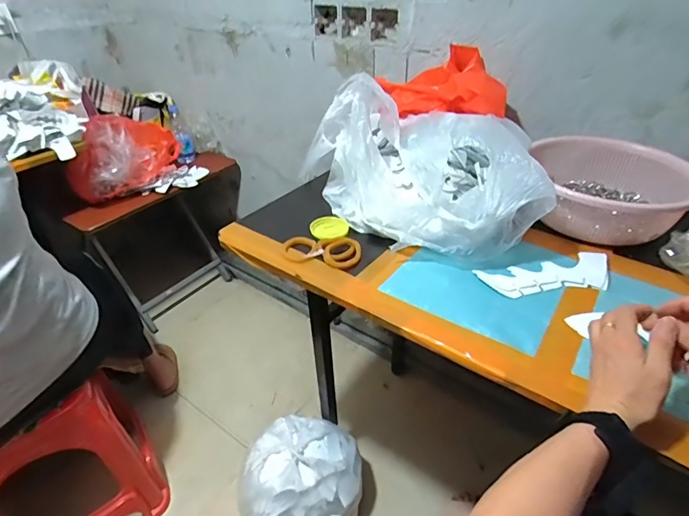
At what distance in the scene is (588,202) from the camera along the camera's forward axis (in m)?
0.63

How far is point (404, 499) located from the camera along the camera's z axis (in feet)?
3.47

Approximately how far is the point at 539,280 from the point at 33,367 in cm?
86.1

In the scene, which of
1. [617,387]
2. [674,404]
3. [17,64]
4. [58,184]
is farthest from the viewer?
[17,64]

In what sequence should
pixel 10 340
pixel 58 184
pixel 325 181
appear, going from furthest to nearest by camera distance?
pixel 58 184
pixel 325 181
pixel 10 340

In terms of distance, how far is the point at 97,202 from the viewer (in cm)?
130.4

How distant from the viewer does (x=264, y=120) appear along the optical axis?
144.2 cm

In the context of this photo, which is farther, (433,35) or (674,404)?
(433,35)

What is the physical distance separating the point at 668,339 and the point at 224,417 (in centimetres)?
124.8

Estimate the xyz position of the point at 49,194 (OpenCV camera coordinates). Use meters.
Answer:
(-0.857, -0.185, 1.237)

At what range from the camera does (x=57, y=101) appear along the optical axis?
1.32 metres

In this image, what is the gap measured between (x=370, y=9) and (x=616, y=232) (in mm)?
771

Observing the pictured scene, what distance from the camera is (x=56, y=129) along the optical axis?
114.0cm

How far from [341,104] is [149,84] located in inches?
49.82

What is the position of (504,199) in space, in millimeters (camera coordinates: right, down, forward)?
(233, -84, 617)

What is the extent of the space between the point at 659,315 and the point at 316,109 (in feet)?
3.47

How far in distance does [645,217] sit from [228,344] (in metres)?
1.33

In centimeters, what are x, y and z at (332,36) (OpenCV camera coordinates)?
(-3.3, -59.2, 113.4)

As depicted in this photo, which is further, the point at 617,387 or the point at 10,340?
the point at 10,340

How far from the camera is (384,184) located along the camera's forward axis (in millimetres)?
727

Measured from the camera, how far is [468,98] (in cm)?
83.1

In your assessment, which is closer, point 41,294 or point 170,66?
point 41,294

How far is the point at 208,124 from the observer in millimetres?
1609
